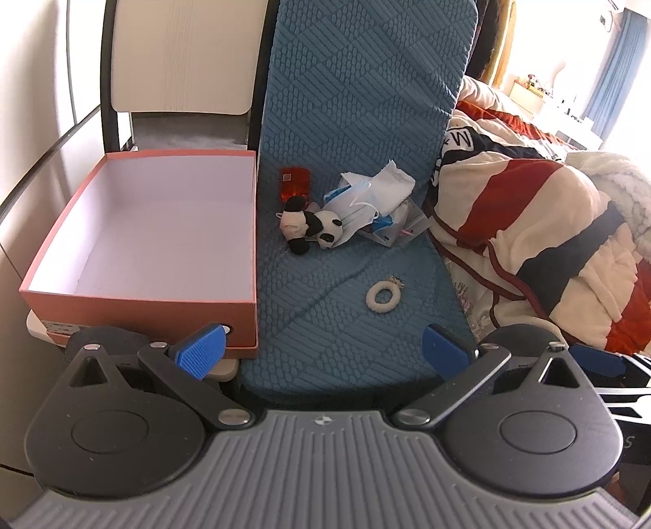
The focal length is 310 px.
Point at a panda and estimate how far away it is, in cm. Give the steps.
Position in the image: (301, 226)
Edges: (280, 216), (334, 243)
Size in pixels = √((334 − 280)² + (243 − 216)²) = 60 px
Real size ≈ 10.2 cm
Depth = focal length × real size / size in pixels = 310 × 10.2 / 60 = 52.7 cm
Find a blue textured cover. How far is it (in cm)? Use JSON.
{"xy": [365, 77], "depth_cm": 45.3}
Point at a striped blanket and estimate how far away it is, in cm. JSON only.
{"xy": [521, 219], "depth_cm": 41.4}
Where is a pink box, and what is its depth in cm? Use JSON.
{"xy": [150, 250], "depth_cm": 45.7}
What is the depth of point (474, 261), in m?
0.49
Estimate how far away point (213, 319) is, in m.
0.30
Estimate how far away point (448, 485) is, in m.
0.04
